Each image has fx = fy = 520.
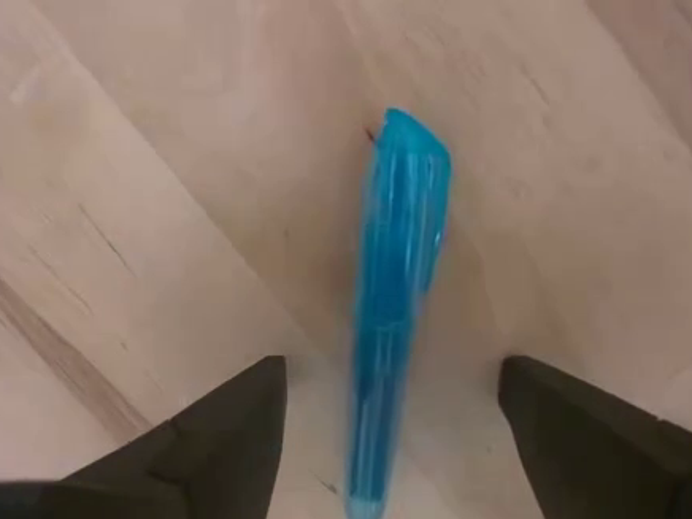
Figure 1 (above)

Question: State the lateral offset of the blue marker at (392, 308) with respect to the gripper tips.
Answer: Left: 0.3 cm.

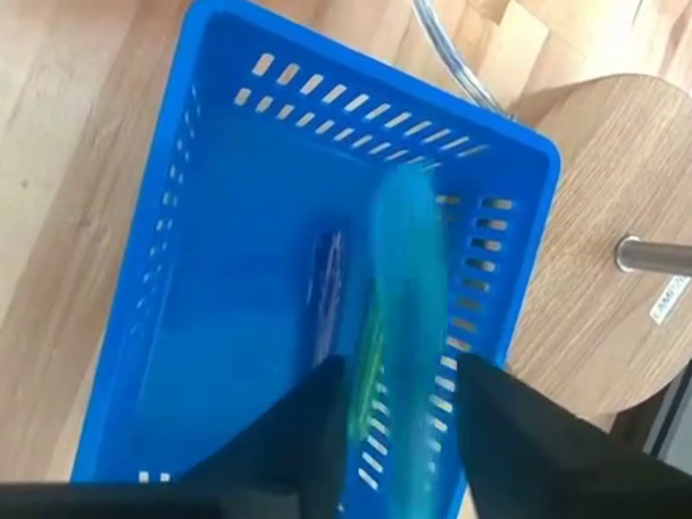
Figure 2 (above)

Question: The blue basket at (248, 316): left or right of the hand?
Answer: Left.

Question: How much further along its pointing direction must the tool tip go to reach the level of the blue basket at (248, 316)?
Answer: Approx. 7.5 cm.

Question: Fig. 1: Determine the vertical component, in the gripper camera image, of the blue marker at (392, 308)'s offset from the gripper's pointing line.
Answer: Up: 1.9 cm.

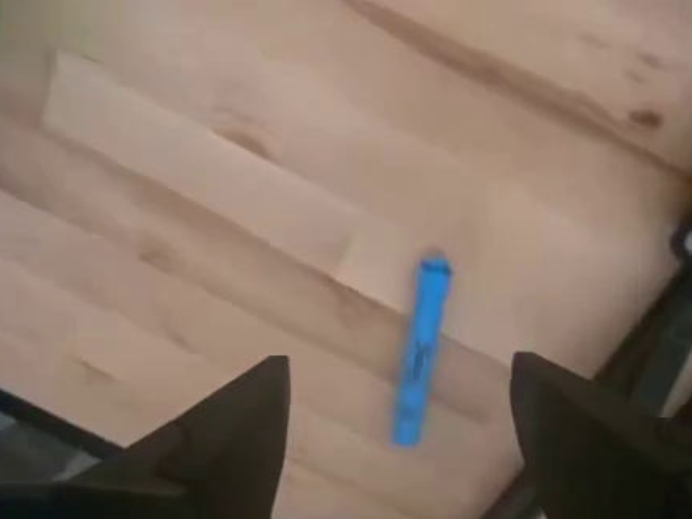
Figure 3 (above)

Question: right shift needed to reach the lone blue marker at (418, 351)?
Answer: Yes.

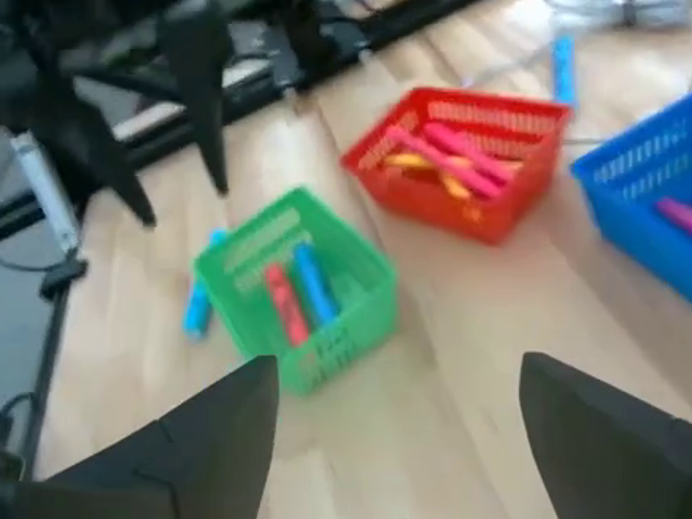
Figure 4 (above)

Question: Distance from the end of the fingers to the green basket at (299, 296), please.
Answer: Approx. 32.3 cm.

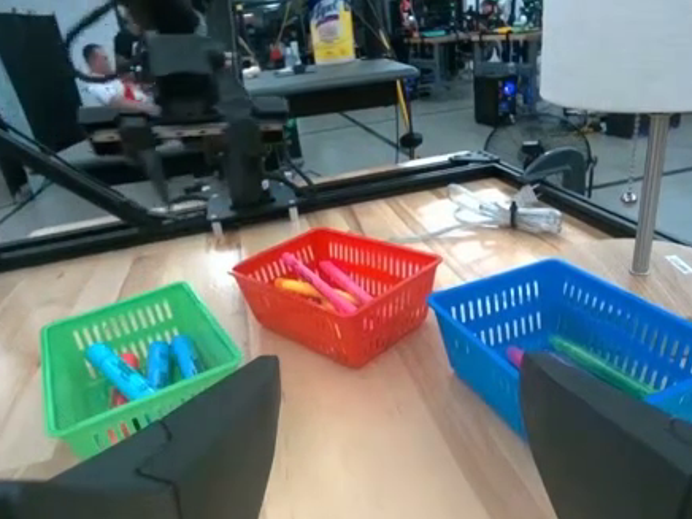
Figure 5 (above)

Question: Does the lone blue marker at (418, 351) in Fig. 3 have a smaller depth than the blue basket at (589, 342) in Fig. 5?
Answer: Yes.

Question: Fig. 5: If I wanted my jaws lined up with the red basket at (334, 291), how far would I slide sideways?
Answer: Left: 2.8 cm.

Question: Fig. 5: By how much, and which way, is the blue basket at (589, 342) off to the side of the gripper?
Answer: Right: 15.6 cm.

